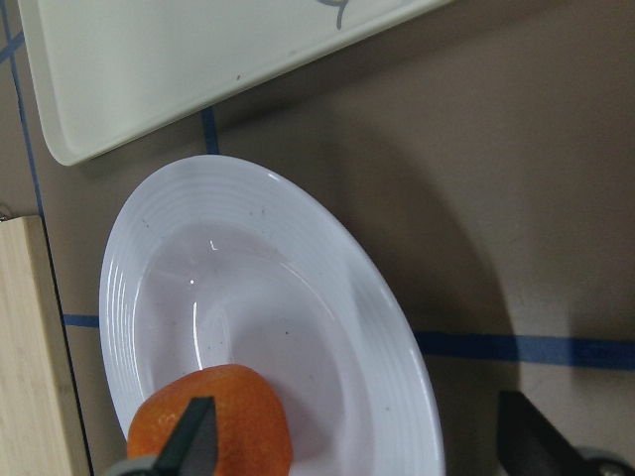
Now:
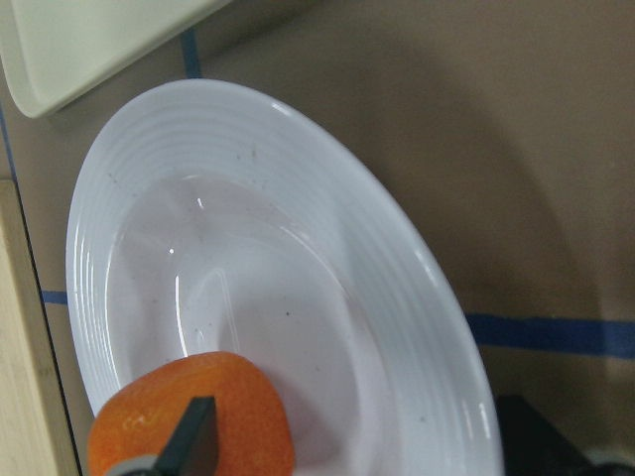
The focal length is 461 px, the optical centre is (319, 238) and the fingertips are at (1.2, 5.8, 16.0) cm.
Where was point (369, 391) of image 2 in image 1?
[351, 393]
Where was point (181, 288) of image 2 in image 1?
[197, 312]
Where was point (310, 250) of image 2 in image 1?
[304, 283]
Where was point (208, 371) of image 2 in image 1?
[224, 378]
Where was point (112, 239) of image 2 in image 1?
[141, 272]
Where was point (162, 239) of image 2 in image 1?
[183, 272]
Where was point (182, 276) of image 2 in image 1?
[198, 302]
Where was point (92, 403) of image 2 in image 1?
[118, 410]
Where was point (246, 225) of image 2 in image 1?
[253, 262]
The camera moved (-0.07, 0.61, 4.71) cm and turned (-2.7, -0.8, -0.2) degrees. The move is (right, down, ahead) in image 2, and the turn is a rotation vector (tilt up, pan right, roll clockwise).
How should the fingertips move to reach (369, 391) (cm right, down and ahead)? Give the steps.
Match in image 1: (351, 393)
Lens distortion: small
Corrected for the turn = (351, 393) rotated by (2.7, 0.8, 0.2) degrees = (356, 369)
Shift in y = 369 - 391 = -22 px
Pixels from centre = 369 - 238 = 131 px
Depth = (focal length × move down - pixels from centre × move ahead) / shift = (461 × 0.61 - 131 × 4.71) / (-22) = (281.21 - 617.01) / (-22) = -335.8 / (-22) = 15.3 cm
Right of the camera = (x - centre x) × depth / focal length = (369 - 319) × 15.3 / 461 = 1.7 cm
Down from the camera = (y - centre y) × depth / focal length = (391 - 238) × 15.3 / 461 = 5.1 cm
From the fingertips = (right, down, depth) - fingertips = (1.7, 5.1, 15.3) - (1.2, 5.8, 16.0) = (0.5, -0.7, -0.7) cm
Would closing now pinch that exact spot? yes
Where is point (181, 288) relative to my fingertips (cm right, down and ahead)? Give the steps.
Match in image 1: (197, 312)
Lens distortion: small
Corrected for the turn = (197, 312) rotated by (2.7, 0.8, 0.2) degrees = (204, 289)
Shift in x = 204 - 181 = 23 px
Pixels from centre = 204 - 319 = -115 px
Depth = (focal length × move right - pixels from centre × move ahead) / shift = (461 × (-0.07) - (-115) × 4.71) / 23 = (-32.27 - (-541.65)) / 23 = 509.38 / 23 = 22.1 cm
Right of the camera = (x - centre x) × depth / focal length = (181 - 319) × 22.1 / 461 = -6.6 cm
Down from the camera = (y - centre y) × depth / focal length = (288 - 238) × 22.1 / 461 = 2.4 cm
From the fingertips = (right, down, depth) - fingertips = (-6.6, 2.4, 22.1) - (1.2, 5.8, 16.0) = (-7.8, -3.4, 6.1) cm
Would closing now pinch that exact spot? no
